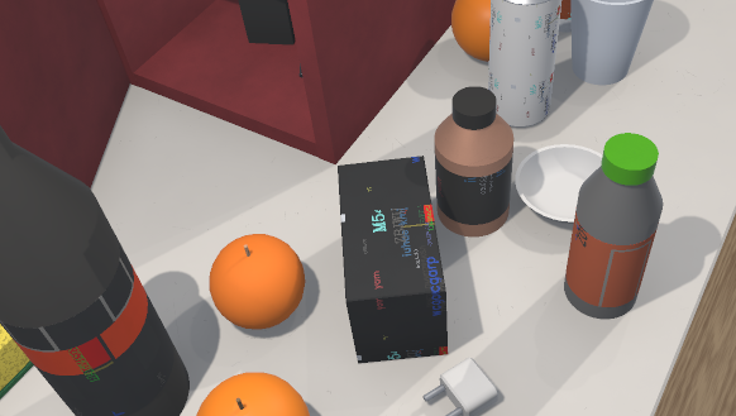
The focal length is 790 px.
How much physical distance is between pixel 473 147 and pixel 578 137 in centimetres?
16.1

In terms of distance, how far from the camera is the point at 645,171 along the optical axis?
0.453 m

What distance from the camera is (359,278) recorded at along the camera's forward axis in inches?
19.55

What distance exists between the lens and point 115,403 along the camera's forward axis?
0.479 meters

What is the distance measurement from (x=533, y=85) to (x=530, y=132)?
50mm

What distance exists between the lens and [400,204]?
1.748 ft

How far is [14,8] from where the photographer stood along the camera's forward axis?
1.820ft

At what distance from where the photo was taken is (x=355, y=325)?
0.509 meters

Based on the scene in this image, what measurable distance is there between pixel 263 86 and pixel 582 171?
291 millimetres

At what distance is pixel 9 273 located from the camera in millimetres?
376

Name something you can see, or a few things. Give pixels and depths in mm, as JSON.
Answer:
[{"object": "bowl", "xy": [555, 180], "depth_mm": 632}, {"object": "charger", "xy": [466, 390], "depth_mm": 509}, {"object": "can", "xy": [524, 41], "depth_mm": 603}]

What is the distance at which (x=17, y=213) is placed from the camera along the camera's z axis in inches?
14.43

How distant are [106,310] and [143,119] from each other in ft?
1.119

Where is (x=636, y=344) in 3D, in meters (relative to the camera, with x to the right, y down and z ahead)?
(0.180, 0.091, 0.538)

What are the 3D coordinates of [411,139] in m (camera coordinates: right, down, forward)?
(0.038, -0.059, 0.681)
